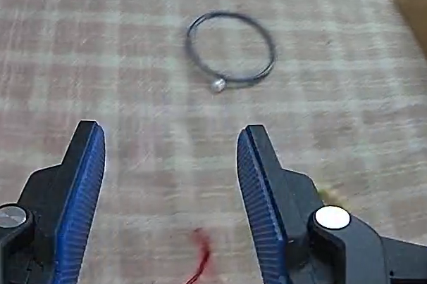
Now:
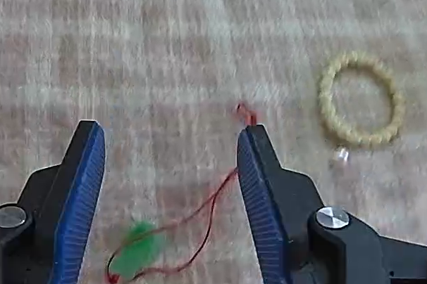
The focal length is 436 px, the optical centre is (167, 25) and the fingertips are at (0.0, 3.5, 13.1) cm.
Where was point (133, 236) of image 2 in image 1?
out of view
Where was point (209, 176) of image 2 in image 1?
out of view
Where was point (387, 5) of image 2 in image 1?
[349, 132]
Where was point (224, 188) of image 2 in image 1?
out of view
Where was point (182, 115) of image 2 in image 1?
[147, 238]
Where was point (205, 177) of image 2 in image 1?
out of view
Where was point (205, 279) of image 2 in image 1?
out of view
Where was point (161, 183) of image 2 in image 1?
out of view
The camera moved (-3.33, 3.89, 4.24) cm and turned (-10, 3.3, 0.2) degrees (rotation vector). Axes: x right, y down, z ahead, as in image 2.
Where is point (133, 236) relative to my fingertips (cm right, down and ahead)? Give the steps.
Same point in image 1: out of view, so can't triangulate
Depth ≈ 17.9 cm
Right of the camera ≈ -1.5 cm
Down from the camera ≈ 9.5 cm
From the fingertips = (right, down, depth) - fingertips = (-1.5, 9.5, 17.9) - (0.0, 3.5, 13.1) = (-1.5, 6.0, 4.8) cm
Would the fingertips close on that exact spot? no
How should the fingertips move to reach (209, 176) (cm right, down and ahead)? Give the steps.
Same point in image 1: out of view, so can't triangulate
Depth ≈ 19.9 cm
Right of the camera ≈ 2.0 cm
Down from the camera ≈ 7.2 cm
From the fingertips = (right, down, depth) - fingertips = (2.0, 7.2, 19.9) - (0.0, 3.5, 13.1) = (2.0, 3.7, 6.8) cm
Would the fingertips close on that exact spot? no
